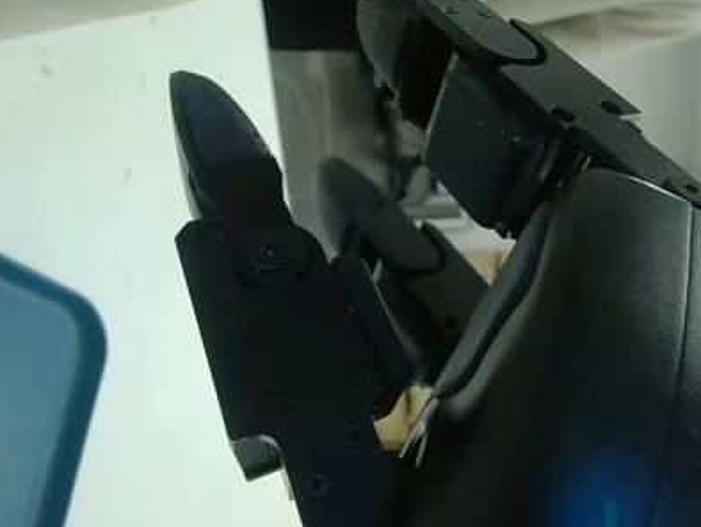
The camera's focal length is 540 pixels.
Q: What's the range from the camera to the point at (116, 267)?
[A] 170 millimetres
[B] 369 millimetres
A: B
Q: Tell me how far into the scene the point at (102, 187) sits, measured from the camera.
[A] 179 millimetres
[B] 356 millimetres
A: B
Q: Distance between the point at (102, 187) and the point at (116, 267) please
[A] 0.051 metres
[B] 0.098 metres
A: A
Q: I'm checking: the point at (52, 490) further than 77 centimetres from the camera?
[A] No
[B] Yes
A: A
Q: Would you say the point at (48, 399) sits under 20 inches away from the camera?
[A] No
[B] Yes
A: B
